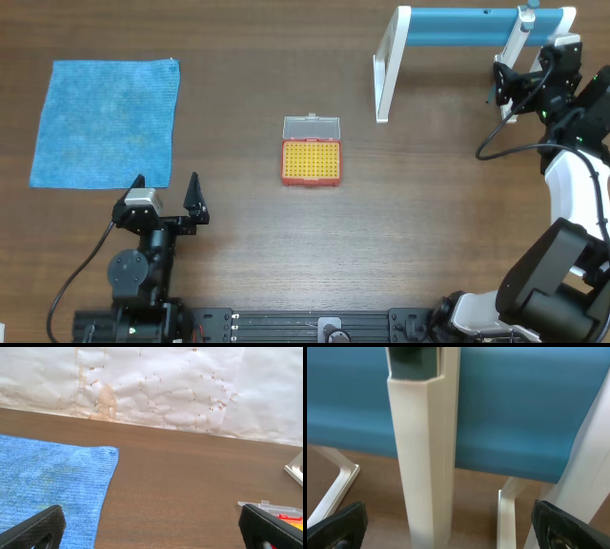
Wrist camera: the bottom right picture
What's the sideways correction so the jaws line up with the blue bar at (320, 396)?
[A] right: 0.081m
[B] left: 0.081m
B
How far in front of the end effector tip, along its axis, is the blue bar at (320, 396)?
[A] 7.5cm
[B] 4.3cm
B
